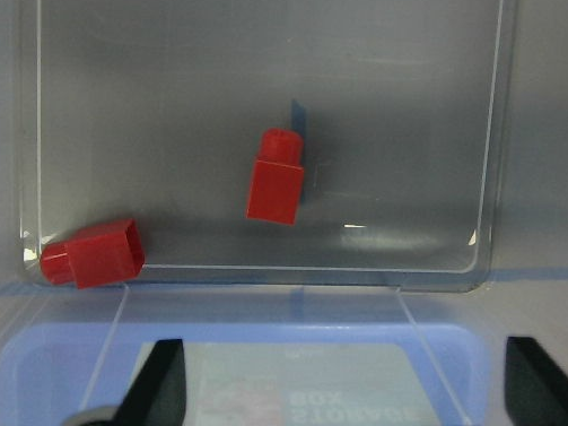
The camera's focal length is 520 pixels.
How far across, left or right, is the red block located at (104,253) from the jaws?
For the fingers to line up with the red block located at (104,253), the hand should shift 5.3 inches left.
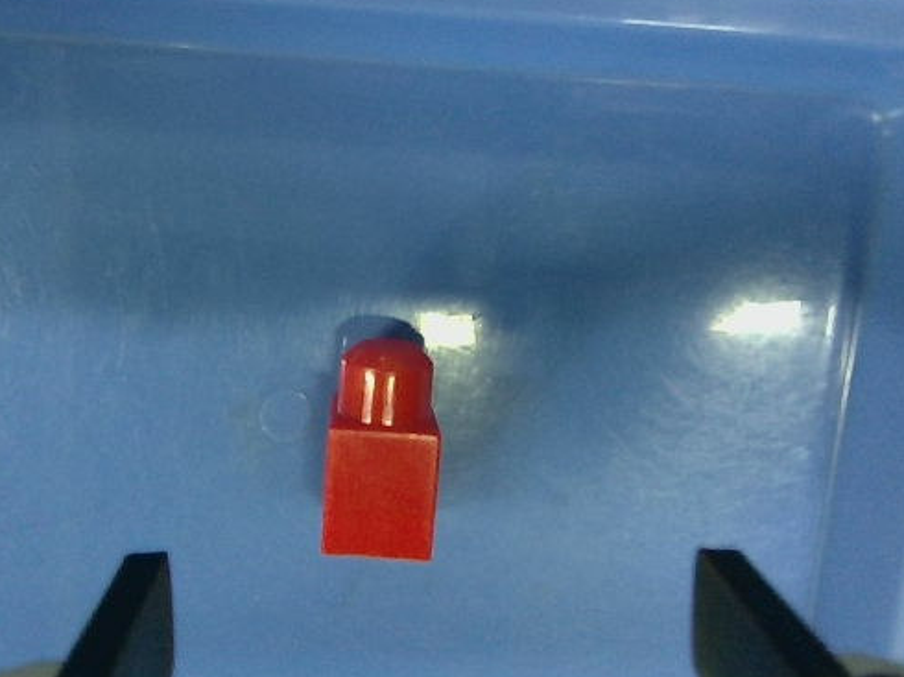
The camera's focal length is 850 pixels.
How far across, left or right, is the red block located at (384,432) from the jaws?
For the fingers to line up with the red block located at (384,432), the hand should shift 0.3 inches left.
